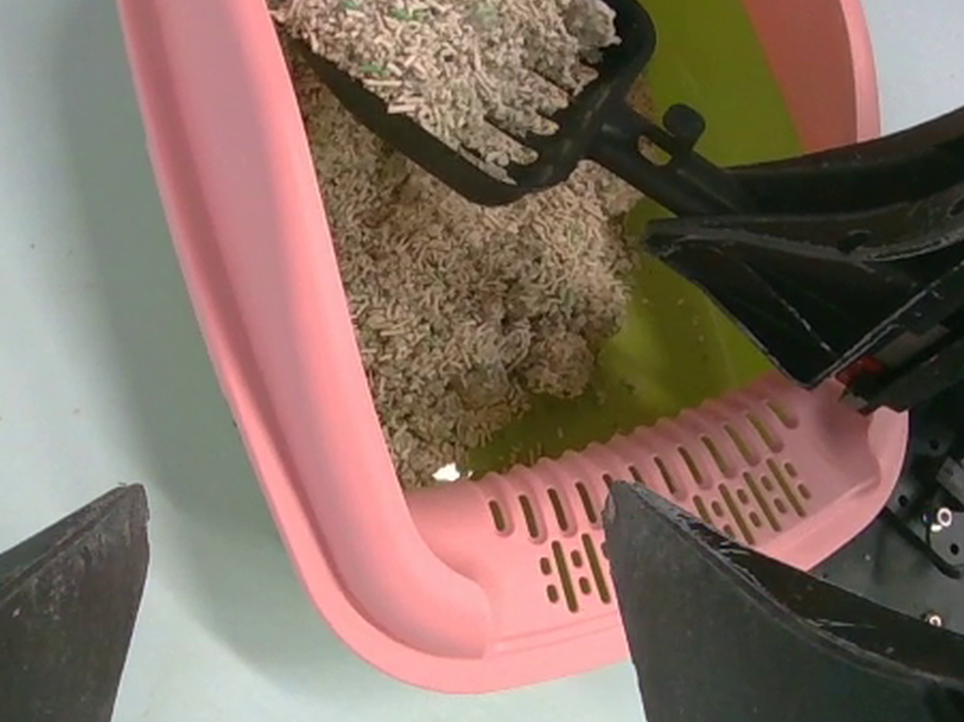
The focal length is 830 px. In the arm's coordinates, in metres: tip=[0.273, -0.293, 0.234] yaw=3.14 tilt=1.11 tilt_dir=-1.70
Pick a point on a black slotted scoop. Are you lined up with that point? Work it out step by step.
Black slotted scoop: pixel (650, 157)
Where the gripper would land if it went straight down: (285, 532)
Offset right in the image ~ 0.123 m
Offset up in the image ~ 0.131 m
Image right, in the arm's axes = (cos(yaw), sin(yaw)) = (cos(3.14), sin(3.14)) = (-1.000, 0.002)
Image up, in the arm's axes = (-sin(yaw), cos(yaw)) = (-0.002, -1.000)
Move = offset right * image right + offset up * image up = 0.123 * (-1.000, 0.002) + 0.131 * (-0.002, -1.000) = (-0.123, -0.131) m
Goal = tip + move = (0.273, -0.293) + (-0.123, -0.131) = (0.150, -0.424) m
Length of the move = sqrt((-0.123)**2 + (-0.131)**2) = 0.180 m
Lined up (within 0.02 m)? 0.180 >= 0.02, so no
